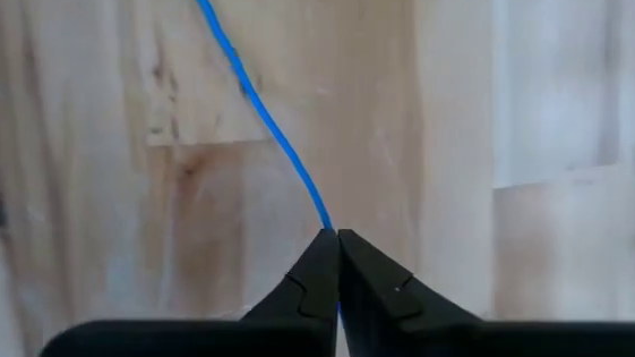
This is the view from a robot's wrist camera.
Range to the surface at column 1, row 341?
about 89 millimeters
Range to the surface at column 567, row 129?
about 175 millimeters
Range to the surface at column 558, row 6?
about 169 millimeters
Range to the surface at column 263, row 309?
about 61 millimeters
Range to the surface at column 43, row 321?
about 93 millimeters
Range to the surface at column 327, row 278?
about 74 millimeters
